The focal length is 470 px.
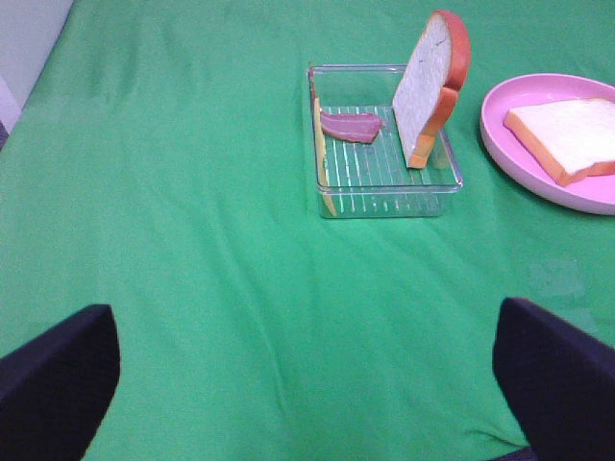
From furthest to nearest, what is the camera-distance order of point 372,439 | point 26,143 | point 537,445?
1. point 26,143
2. point 372,439
3. point 537,445

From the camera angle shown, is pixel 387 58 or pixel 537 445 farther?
pixel 387 58

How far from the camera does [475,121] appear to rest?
561 millimetres

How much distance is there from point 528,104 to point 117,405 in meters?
0.528

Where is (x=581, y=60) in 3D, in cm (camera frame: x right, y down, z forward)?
(37.5, -20.2, 64.9)

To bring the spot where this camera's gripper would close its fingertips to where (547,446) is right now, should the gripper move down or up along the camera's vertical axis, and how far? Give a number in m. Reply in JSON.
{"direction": "down", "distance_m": 0.018}

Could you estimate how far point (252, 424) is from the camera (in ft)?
1.099

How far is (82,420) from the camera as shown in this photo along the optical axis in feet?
0.337

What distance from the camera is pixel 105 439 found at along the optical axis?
326mm

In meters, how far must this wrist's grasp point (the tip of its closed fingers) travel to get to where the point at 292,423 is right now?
0.246

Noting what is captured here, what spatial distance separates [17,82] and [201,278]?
33.5 cm

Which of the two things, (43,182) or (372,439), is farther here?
(43,182)

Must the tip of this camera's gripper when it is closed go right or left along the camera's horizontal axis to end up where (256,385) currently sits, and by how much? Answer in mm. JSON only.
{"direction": "left", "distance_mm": 37}

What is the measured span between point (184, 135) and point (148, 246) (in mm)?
151

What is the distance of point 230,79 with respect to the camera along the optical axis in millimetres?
599

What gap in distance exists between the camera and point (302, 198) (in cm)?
47.4

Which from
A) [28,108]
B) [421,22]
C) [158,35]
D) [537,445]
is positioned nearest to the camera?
[537,445]

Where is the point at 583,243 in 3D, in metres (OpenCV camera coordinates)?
(0.260, 0.032, 0.448)

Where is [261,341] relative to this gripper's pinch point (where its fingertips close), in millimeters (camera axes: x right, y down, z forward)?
(-34, 72, 254)

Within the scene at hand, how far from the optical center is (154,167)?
1.621 ft

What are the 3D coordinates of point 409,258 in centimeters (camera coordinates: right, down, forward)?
(9.4, 4.5, 43.0)

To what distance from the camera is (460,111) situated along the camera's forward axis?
0.572m

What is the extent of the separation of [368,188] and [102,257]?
0.798 ft

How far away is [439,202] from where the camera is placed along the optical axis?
44.8 cm

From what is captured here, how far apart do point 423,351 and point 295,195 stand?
191 millimetres

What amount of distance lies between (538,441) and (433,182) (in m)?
0.402

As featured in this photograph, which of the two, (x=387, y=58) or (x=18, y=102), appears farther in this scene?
(x=387, y=58)
